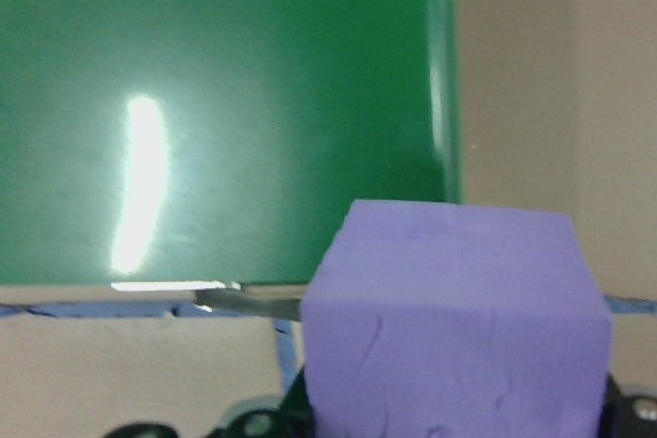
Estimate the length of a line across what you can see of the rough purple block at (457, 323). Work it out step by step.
Real span ≈ 5.9 cm
Edges: (303, 323), (610, 323)
Span in the image = 610 − 303 = 307 px
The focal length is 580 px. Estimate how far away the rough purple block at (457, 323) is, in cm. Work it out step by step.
Depth = focal length × real span ÷ span in the image = 580 × 5.9 ÷ 307 = 11.1 cm
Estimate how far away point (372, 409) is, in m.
0.115
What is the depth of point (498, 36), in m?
0.248
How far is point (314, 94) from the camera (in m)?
0.192
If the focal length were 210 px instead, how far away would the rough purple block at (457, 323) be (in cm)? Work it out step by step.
Depth = focal length × real span ÷ span in the image = 210 × 5.9 ÷ 307 = 4.0 cm
